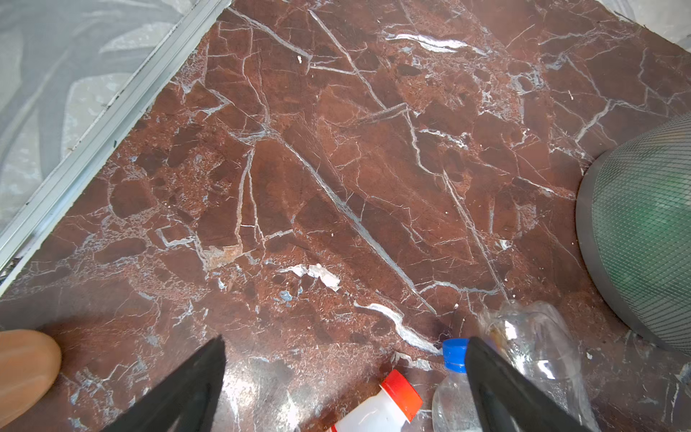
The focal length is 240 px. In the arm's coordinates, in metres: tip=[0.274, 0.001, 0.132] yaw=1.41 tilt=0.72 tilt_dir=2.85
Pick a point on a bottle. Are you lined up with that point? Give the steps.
Bottle: pixel (382, 414)
Spot straight below the gripper: (325, 313)
Gap right in the image ≈ 0.042 m
Gap up in the image ≈ -0.064 m
Image right, in the arm's axes = (cos(yaw), sin(yaw)) = (cos(1.41), sin(1.41)) = (0.160, 0.987)
Image up, in the arm's axes = (-sin(yaw), cos(yaw)) = (-0.987, 0.160)
Move = gap right · image right + gap up · image up = 0.042 · (0.160, 0.987) + (-0.064) · (-0.987, 0.160) = (0.070, 0.031) m
New position = tip + move = (0.274, 0.001) + (0.070, 0.031) = (0.344, 0.032) m
Length of the move = √(0.070² + 0.031²) = 0.077 m
Lined up (within 0.02 m)? 0.077 ≥ 0.02, so no
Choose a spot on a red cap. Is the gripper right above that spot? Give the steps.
Red cap: pixel (397, 386)
Spot straight below the gripper: (325, 313)
Gap right in the image ≈ 0.055 m
Gap up in the image ≈ -0.048 m
Image right, in the arm's axes = (cos(yaw), sin(yaw)) = (cos(1.41), sin(1.41)) = (0.160, 0.987)
Image up, in the arm's axes = (-sin(yaw), cos(yaw)) = (-0.987, 0.160)
Move = gap right · image right + gap up · image up = 0.055 · (0.160, 0.987) + (-0.048) · (-0.987, 0.160) = (0.056, 0.047) m
New position = tip + move = (0.274, 0.001) + (0.056, 0.047) = (0.330, 0.048) m
Length of the move = √(0.056² + 0.047²) = 0.073 m
Lined up (within 0.02 m)? 0.073 ≥ 0.02, so no
